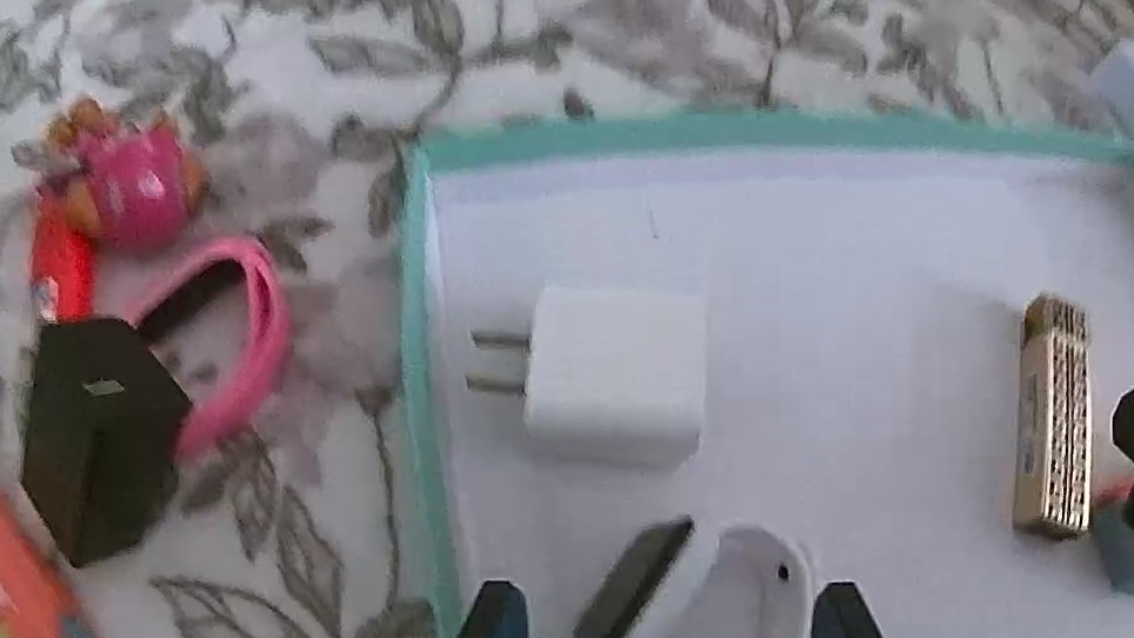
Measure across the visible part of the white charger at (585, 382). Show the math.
Real span ~ 4.1 cm
Opposite edges: (580, 458), (593, 290)
Span in the image = sqrt((593 - 580)**2 + (458 - 290)**2) = 169 px
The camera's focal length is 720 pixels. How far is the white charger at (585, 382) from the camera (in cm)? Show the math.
Depth = focal length * real span / span in the image = 720 * 4.1 / 169 = 17.5 cm
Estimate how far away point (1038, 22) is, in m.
0.303
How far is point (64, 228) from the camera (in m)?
0.161
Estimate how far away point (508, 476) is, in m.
0.180
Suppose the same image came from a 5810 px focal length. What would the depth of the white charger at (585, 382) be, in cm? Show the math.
Depth = focal length * real span / span in the image = 5810 * 4.1 / 169 = 141.0 cm
